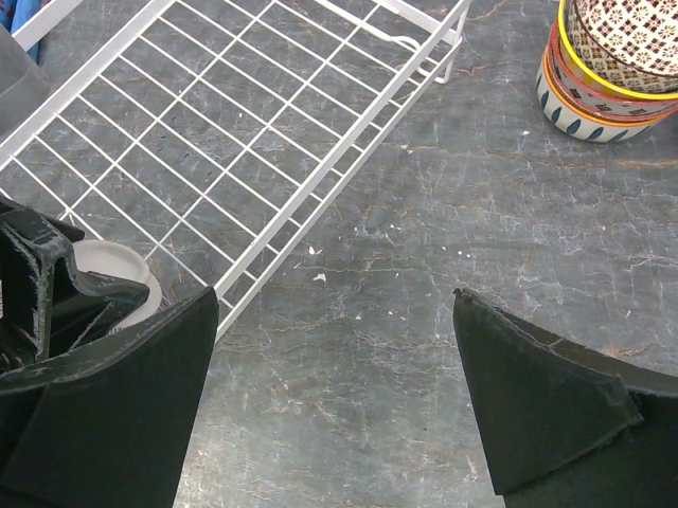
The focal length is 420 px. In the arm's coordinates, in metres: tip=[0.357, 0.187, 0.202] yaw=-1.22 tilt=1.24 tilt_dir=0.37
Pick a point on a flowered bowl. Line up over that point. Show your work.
Flowered bowl: pixel (599, 105)
Where the gripper would land: (353, 358)
Offset right in the picture ≈ 0.186 m
Offset up in the picture ≈ 0.170 m
Picture right, in the arm's axes = (cos(yaw), sin(yaw)) = (cos(-1.22), sin(-1.22)) = (0.344, -0.939)
Picture up, in the arm's axes = (-sin(yaw), cos(yaw)) = (0.939, 0.344)
Move = offset right × picture right + offset up × picture up = 0.186 × (0.344, -0.939) + 0.170 × (0.939, 0.344) = (0.224, -0.116) m
New position = tip + move = (0.357, 0.187) + (0.224, -0.116) = (0.581, 0.071) m
Distance to move = √(0.224² + (-0.116)²) = 0.252 m
Lined up already (within 0.02 m)? 0.252 ≥ 0.02, so no
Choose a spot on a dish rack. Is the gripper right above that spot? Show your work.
Dish rack: pixel (215, 209)
Where the gripper would land: (353, 358)
Offset right in the picture ≈ -0.123 m
Offset up in the picture ≈ 0.133 m
Picture right, in the arm's axes = (cos(yaw), sin(yaw)) = (cos(-1.22), sin(-1.22)) = (0.344, -0.939)
Picture up, in the arm's axes = (-sin(yaw), cos(yaw)) = (0.939, 0.344)
Move = offset right × picture right + offset up × picture up = -0.123 × (0.344, -0.939) + 0.133 × (0.939, 0.344) = (0.083, 0.161) m
New position = tip + move = (0.357, 0.187) + (0.083, 0.161) = (0.440, 0.348) m
Distance to move = √(0.083² + 0.161²) = 0.181 m
Lined up (within 0.02 m)? 0.181 ≥ 0.02, so no
